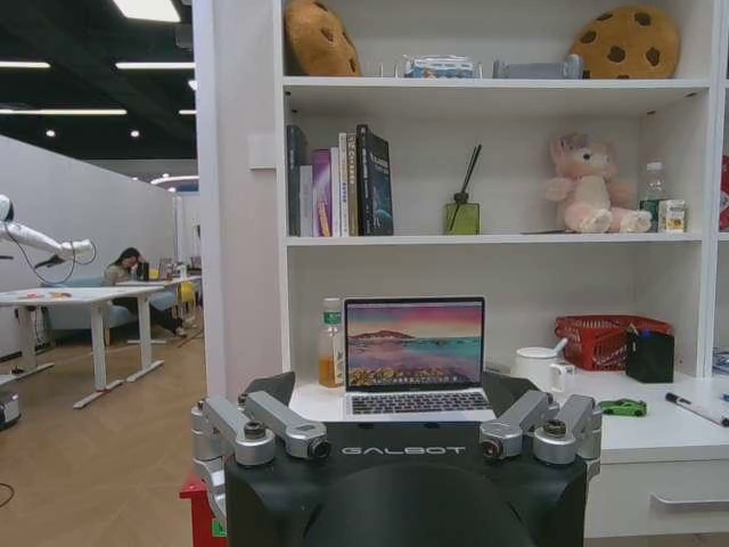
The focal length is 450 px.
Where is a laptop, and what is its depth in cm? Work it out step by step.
Pixel: (412, 357)
Endpoints: (345, 358), (483, 358)
Size in the image = 483 − 345 = 138 px
Physical size ≈ 29.3 cm
Distance = focal length × physical size / size in the image = 450 × 29.3 / 138 = 95.5 cm
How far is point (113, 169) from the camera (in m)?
5.678
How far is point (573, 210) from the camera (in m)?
1.091
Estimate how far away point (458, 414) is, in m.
0.832
